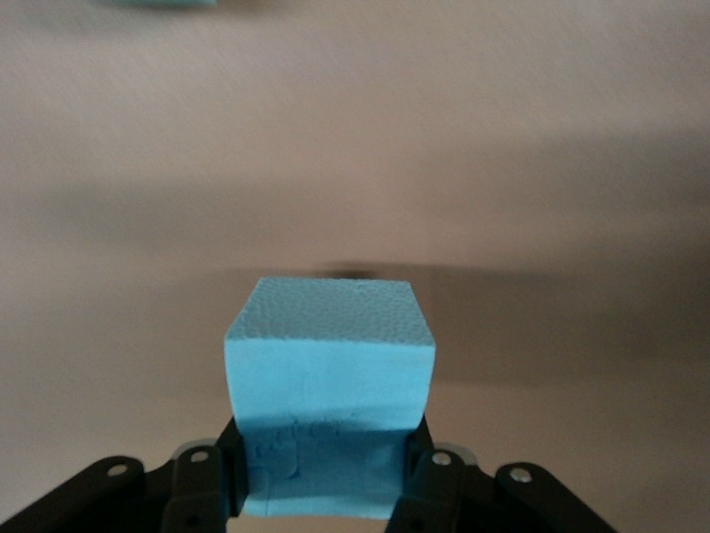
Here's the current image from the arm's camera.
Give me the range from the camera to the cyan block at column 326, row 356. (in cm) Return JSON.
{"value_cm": 11.7}
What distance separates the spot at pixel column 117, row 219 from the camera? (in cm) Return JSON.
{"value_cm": 21.0}
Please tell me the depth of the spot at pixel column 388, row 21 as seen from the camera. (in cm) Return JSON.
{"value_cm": 17.0}
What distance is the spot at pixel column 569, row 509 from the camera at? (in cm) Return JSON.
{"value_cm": 9.5}
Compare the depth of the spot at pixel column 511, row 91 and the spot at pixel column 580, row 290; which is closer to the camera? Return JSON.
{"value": "spot at pixel column 511, row 91"}
